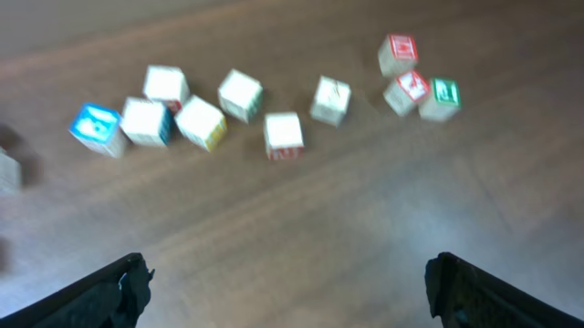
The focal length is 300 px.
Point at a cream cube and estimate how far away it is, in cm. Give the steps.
Position in the image: (240, 89)
Opposite edges: (220, 86), (259, 105)
Size in the image = √((259 - 220)² + (105 - 86)²) = 43 px
True size ≈ 4.2 cm
Depth = focal length × true size / size in the image = 300 × 4.2 / 43 = 29.3 cm
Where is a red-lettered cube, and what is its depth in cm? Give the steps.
Position in the image: (283, 130)
Opposite edges: (280, 113), (286, 159)
Size in the image = √((286 - 280)² + (159 - 113)²) = 46 px
True size ≈ 4.5 cm
Depth = focal length × true size / size in the image = 300 × 4.5 / 46 = 29.3 cm
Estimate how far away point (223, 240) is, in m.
0.26
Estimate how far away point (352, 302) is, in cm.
25.3
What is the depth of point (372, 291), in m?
0.26
